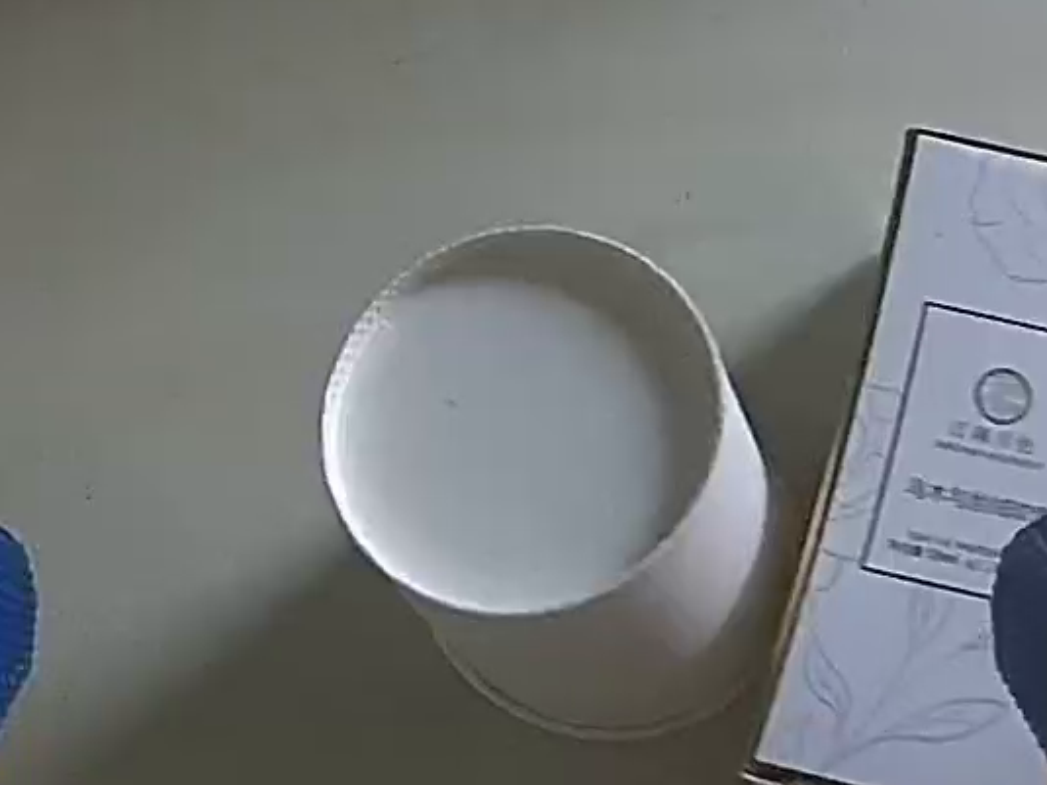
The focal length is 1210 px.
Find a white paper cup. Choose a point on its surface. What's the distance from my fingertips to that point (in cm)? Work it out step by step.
Where the fingertips would meet: at (508, 542), depth ≈ 13.1 cm
White paper cup: at (535, 429), depth ≈ 15.7 cm
Forward = object depth - fingertip depth = 15.7 - 13.1 = 2.6 cm
Right of the fingertips ≈ 0.3 cm
Down from the fingertips ≈ -0.8 cm
Distance = √(forward² + right² + down²) = √(2.6² + 0.3² + (-0.8)²) = 2.7 cm
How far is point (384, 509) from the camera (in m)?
0.15
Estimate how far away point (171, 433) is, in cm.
25.7
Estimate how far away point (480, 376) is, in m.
0.16
